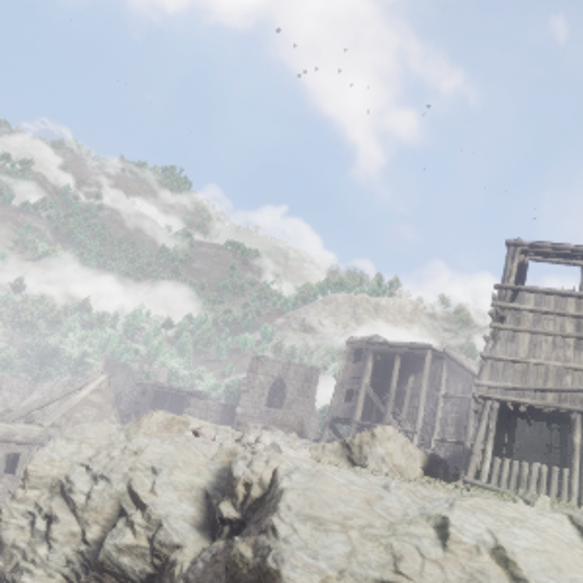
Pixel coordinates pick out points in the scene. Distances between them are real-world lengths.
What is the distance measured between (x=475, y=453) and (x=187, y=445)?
8.47 metres

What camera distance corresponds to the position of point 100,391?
35.4 metres

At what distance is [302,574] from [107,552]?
5.26 meters

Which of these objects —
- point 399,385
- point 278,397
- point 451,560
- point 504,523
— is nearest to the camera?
point 451,560

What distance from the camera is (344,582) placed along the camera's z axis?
34.4ft

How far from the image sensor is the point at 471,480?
18.0 metres

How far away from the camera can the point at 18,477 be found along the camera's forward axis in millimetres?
30261

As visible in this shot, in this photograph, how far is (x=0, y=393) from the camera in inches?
2318

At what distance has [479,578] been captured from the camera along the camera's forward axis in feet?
34.4

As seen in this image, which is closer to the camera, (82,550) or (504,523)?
(504,523)

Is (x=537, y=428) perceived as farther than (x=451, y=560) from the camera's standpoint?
Yes

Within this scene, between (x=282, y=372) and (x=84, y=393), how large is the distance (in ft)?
80.1

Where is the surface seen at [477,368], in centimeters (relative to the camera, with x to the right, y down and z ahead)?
(1317, 559, 4183)

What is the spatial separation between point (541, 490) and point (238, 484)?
9.27 meters

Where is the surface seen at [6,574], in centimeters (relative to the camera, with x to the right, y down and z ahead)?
(-582, 611, 1501)

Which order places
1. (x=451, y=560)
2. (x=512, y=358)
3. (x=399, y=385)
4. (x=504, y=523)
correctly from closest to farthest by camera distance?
(x=451, y=560) < (x=504, y=523) < (x=512, y=358) < (x=399, y=385)

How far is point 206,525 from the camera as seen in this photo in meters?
13.7

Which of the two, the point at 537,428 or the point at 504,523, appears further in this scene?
the point at 537,428

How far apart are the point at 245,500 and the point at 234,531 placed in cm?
61

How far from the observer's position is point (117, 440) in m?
17.1

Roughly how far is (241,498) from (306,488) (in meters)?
1.81

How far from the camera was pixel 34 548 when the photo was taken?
1486 centimetres

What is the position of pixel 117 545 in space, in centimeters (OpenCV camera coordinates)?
(-332, 521, 1376)
